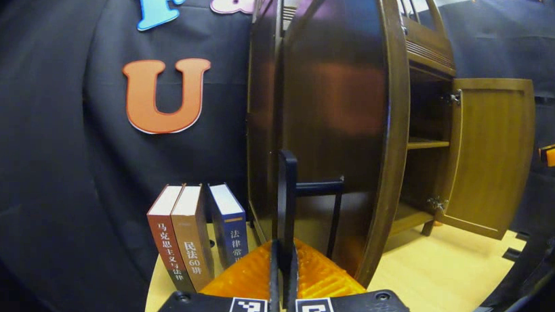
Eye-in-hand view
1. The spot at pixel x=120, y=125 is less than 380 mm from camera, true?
no
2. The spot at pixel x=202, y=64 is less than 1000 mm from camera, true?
yes
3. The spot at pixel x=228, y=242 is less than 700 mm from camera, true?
yes
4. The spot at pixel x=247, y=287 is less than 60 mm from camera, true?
no
